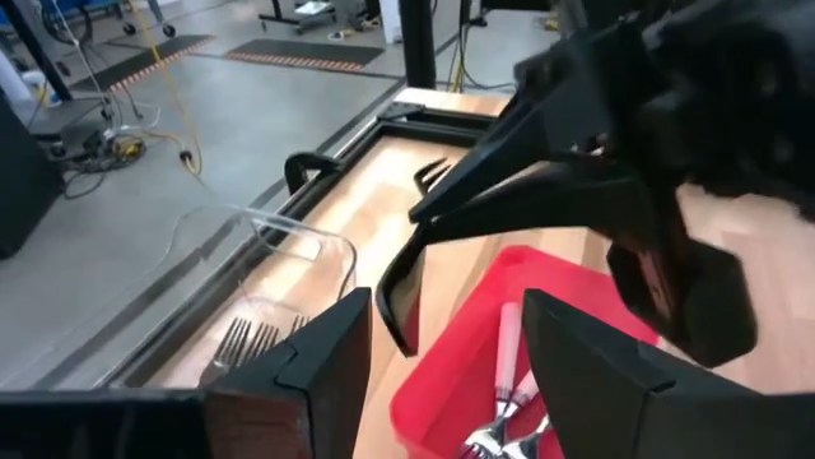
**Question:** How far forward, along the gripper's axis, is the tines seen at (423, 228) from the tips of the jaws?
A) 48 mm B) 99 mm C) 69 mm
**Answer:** A) 48 mm

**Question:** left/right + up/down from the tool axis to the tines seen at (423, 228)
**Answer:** left: 6 mm; up: 5 mm

